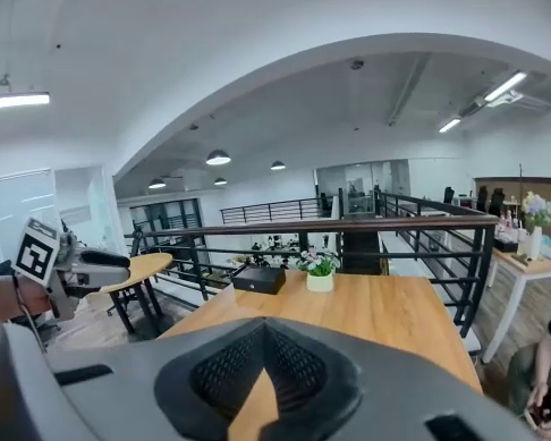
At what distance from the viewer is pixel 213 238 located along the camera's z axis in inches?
268.34

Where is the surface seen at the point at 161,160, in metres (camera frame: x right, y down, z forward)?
(-4.019, -2.218, 5.329)

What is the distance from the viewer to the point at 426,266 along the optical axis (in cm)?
184.1

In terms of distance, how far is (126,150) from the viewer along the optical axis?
2143 millimetres

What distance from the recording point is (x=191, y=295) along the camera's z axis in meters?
2.01

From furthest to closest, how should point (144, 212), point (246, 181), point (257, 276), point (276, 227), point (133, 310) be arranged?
point (246, 181), point (144, 212), point (133, 310), point (276, 227), point (257, 276)

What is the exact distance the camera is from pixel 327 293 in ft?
2.33

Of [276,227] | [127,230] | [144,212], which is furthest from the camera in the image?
[144,212]

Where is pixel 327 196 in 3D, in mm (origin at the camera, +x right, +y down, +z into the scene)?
(2087, -982, 6839)

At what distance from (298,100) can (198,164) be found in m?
4.47

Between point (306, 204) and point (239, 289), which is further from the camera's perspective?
point (306, 204)

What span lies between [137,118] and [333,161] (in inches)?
230.49

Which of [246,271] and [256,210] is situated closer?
[246,271]

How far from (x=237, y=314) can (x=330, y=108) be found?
5270 mm

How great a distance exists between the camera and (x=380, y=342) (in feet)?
1.28

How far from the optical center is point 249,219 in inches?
305.79

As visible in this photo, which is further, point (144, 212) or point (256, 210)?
point (256, 210)

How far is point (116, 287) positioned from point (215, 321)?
3.622 feet

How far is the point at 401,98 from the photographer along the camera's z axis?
3.20 meters

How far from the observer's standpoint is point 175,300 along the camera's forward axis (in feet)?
6.75

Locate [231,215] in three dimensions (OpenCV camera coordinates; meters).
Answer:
(-2.070, -0.232, 8.006)

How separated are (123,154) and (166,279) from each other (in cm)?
223.6

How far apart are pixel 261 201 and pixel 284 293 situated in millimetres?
6856
